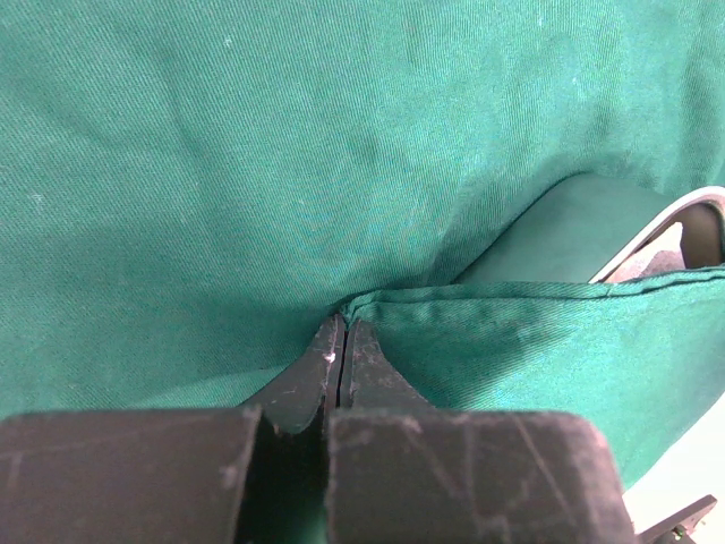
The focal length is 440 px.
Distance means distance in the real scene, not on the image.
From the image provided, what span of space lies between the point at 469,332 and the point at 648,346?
6.1cm

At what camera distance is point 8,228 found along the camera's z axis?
94mm

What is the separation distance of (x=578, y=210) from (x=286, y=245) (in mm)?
94

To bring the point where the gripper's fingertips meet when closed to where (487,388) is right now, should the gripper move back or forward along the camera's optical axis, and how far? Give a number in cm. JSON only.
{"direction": "back", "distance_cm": 2.9}

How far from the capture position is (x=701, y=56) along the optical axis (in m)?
0.16

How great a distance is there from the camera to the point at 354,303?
139 millimetres

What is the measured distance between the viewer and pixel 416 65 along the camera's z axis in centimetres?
11.6

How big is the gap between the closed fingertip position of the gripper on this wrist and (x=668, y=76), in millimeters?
148

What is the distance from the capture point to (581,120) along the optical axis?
15.0 centimetres

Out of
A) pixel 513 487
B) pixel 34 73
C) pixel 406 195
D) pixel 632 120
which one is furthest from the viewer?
pixel 632 120

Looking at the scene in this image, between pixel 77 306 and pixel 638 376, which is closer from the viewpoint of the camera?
pixel 77 306

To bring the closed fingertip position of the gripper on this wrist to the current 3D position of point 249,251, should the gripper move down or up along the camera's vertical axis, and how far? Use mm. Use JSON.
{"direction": "up", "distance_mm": 23}

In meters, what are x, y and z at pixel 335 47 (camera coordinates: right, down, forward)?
(-0.007, -0.055, 0.105)

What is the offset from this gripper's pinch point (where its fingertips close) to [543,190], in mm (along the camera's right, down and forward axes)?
(68, -47, 6)

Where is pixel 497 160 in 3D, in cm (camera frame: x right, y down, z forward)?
(4.2, -3.8, 14.1)

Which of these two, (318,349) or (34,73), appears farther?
(318,349)

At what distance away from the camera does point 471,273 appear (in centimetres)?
15.4

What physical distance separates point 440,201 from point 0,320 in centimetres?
11.8

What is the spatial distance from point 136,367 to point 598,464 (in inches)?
4.73

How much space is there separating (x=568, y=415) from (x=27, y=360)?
4.81 inches

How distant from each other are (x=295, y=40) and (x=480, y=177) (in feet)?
0.23

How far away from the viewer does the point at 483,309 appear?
0.418ft

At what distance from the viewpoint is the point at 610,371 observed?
13.7 cm

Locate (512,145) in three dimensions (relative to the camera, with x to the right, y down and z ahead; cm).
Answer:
(4.7, -4.2, 14.1)

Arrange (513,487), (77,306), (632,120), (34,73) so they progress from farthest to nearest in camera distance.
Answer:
(632,120), (77,306), (34,73), (513,487)

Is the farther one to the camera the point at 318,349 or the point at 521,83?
the point at 521,83

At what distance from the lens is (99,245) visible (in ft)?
0.34
